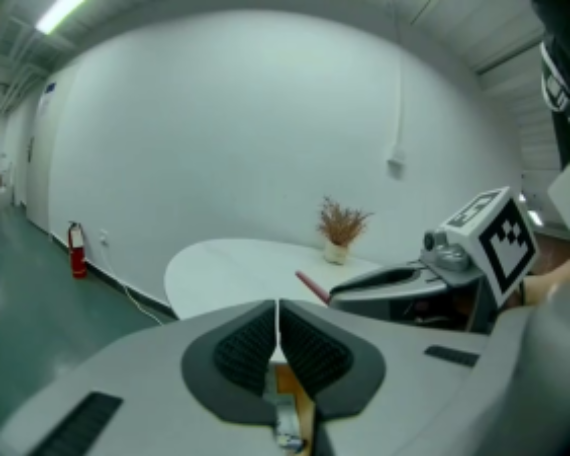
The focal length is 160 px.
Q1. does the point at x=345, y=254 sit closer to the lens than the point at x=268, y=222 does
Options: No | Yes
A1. Yes

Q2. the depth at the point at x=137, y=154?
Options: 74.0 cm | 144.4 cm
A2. 74.0 cm

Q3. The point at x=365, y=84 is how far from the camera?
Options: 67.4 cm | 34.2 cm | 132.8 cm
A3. 67.4 cm

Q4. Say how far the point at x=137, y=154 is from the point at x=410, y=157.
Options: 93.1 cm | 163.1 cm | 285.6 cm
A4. 163.1 cm

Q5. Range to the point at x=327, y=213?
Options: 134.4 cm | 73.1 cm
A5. 73.1 cm

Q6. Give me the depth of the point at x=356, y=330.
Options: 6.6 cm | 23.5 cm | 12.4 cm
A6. 6.6 cm

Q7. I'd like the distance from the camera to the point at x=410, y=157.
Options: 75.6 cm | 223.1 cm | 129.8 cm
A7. 75.6 cm

